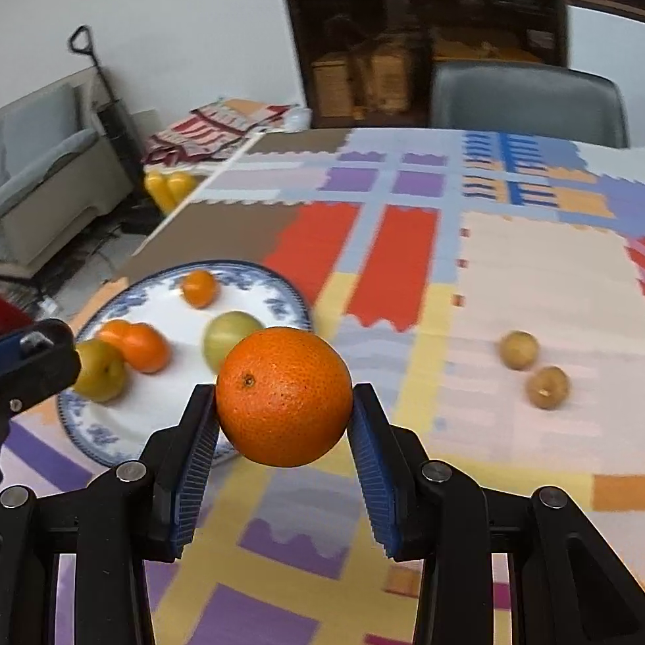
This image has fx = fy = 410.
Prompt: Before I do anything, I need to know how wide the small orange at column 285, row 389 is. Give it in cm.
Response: 3.7 centimetres

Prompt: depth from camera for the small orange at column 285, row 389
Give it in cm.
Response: 10.0 centimetres

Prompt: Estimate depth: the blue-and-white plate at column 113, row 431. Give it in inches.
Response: 10.3 inches

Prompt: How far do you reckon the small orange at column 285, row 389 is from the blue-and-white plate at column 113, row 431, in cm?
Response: 21.8 centimetres

